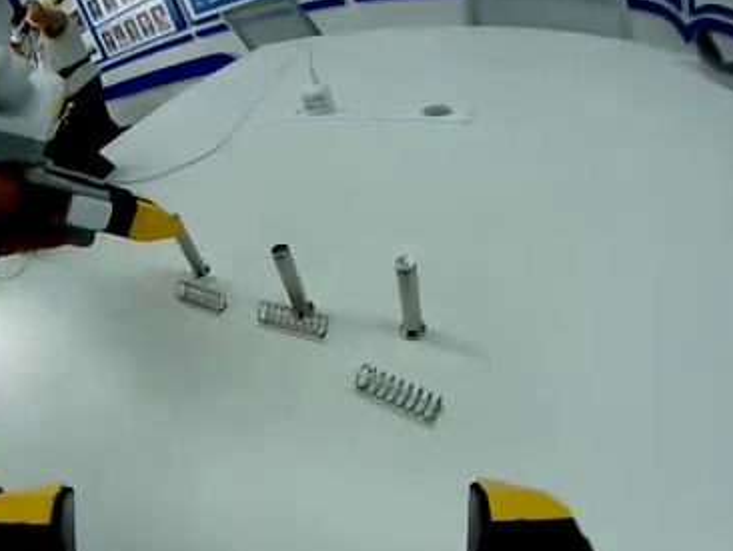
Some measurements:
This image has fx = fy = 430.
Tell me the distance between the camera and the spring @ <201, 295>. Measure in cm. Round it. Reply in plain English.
The distance between the camera and the spring @ <201, 295> comes out to 32 centimeters.
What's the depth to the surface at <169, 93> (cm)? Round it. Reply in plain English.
The camera sees the surface at <169, 93> at a depth of 294 centimeters.
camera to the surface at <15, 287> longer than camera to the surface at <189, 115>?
No.
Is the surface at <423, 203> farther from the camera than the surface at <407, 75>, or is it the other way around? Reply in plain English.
Looking at the surface at <423, 203> and the surface at <407, 75>, the one further back is the surface at <407, 75>.
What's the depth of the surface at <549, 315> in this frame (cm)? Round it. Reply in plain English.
Seen from the camera, the surface at <549, 315> lies at a depth of 26 centimeters.
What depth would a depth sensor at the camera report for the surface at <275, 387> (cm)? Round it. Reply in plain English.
By my estimate, the surface at <275, 387> is 25 centimeters from the camera.
